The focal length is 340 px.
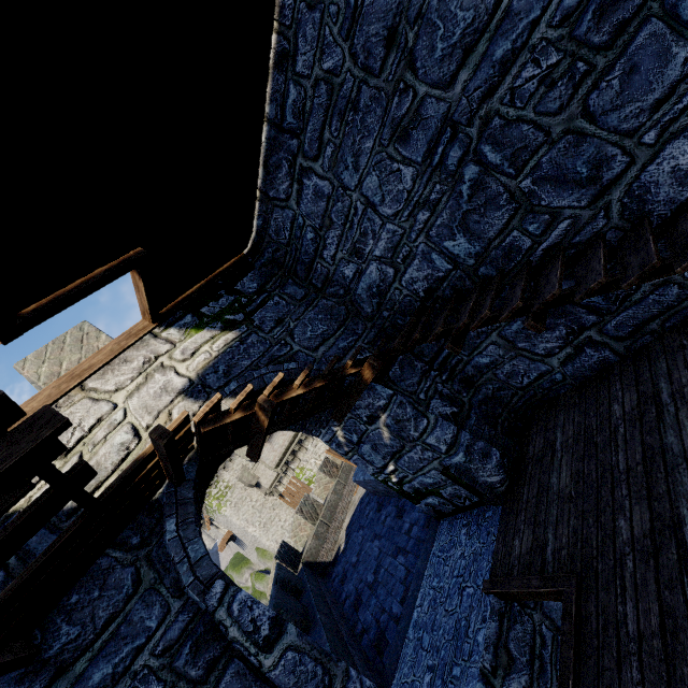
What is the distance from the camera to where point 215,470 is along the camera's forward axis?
19.4 ft

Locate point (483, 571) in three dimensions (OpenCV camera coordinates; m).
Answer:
(1.93, 3.16, 4.78)

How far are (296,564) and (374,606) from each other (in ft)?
19.7

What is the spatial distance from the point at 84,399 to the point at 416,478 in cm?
520

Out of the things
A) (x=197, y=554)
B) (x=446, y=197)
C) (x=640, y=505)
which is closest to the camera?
(x=640, y=505)

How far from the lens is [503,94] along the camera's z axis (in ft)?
11.5

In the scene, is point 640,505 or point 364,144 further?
point 364,144

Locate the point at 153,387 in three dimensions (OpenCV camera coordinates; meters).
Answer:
(-2.57, 0.59, 4.63)

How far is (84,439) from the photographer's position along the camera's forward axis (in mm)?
4055

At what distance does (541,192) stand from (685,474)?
3.10m

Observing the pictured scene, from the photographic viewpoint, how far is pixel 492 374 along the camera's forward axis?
591cm

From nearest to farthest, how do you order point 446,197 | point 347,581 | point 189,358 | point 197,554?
point 197,554, point 446,197, point 189,358, point 347,581

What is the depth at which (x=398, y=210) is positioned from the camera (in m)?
4.82

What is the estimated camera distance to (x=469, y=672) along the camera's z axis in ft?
13.1

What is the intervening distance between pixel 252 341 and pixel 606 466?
4.92m

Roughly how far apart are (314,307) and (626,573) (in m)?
5.19

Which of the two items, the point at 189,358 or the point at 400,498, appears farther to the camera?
the point at 400,498

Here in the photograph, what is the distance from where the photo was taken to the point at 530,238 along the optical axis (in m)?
4.26

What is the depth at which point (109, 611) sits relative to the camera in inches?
130

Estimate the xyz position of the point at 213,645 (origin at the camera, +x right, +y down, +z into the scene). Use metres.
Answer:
(-1.28, 2.95, 3.37)

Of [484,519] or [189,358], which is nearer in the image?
[189,358]

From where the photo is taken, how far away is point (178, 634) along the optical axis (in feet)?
11.0

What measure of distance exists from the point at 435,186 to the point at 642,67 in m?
2.03
